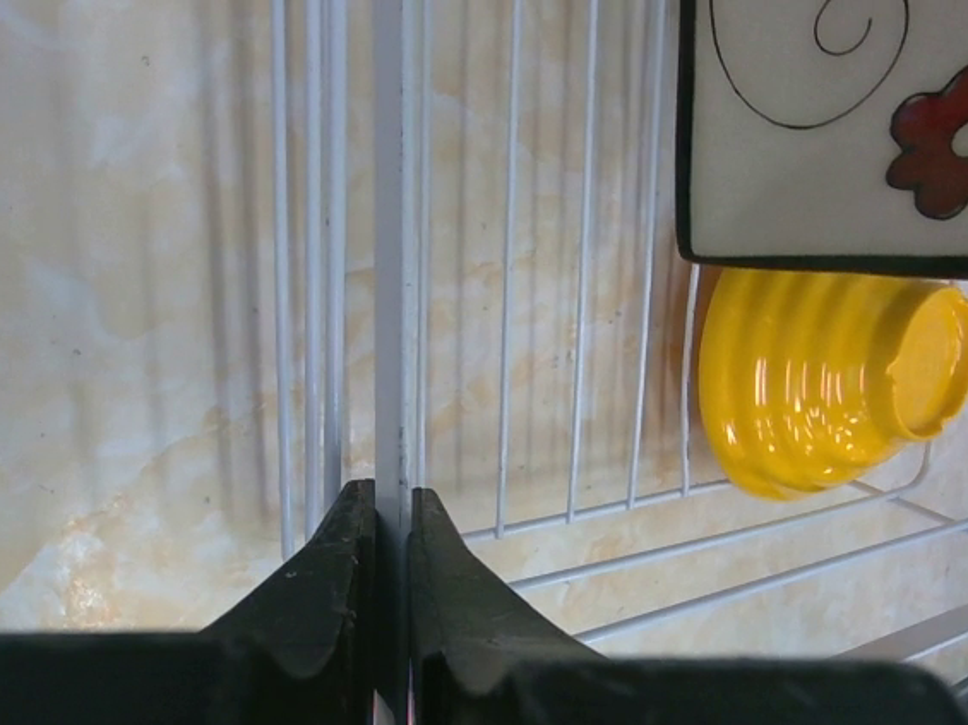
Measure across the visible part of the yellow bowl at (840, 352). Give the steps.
True size ≈ 10.3 cm
Edge pixels: (699, 380), (966, 395)
Apparent size = √((966 − 699)² + (395 − 380)²) = 267 px
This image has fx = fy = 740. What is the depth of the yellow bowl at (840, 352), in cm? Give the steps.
Distance = focal length × true size / apparent size = 740 × 10.3 / 267 = 28.5 cm
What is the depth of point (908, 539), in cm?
42.1
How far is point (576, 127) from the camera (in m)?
0.269
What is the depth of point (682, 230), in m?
0.260
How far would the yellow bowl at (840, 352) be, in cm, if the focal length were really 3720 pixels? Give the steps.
Distance = focal length × true size / apparent size = 3720 × 10.3 / 267 = 143.5 cm
